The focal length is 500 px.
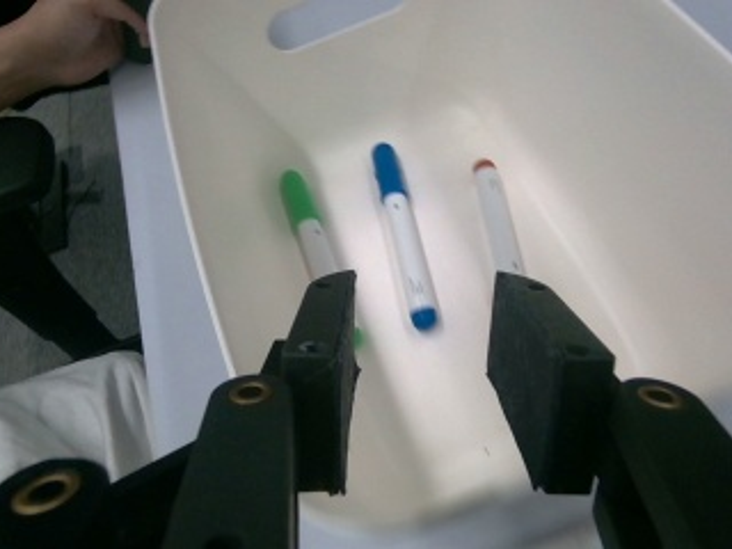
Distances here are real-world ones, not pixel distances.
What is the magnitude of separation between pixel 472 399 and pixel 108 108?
159.1cm

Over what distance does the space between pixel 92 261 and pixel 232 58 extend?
1.146 m

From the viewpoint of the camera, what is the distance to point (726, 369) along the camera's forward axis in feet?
0.656

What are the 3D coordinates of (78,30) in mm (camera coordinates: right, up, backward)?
(-216, 183, -375)

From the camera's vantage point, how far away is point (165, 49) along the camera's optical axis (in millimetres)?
222

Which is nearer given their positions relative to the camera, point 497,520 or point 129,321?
point 497,520

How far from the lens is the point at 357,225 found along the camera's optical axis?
320mm

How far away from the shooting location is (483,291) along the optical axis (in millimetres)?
286

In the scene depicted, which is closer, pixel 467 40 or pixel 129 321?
pixel 467 40

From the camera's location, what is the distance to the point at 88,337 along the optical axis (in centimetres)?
57.9

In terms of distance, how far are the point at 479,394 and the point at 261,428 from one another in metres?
0.220

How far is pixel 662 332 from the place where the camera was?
0.797ft

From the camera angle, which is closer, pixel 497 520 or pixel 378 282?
pixel 497 520

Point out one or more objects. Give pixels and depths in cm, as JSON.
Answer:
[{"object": "blue marker", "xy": [401, 245], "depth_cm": 29.5}, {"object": "red-tipped marker", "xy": [497, 225], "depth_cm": 30.1}, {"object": "bin", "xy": [632, 138], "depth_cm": 22.0}, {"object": "green marker", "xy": [305, 225], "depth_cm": 31.1}]

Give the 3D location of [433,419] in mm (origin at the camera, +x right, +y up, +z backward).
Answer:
(36, -77, -261)

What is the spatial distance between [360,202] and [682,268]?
0.615ft

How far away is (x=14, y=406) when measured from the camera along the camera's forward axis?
38.0 cm

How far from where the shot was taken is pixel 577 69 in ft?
0.786
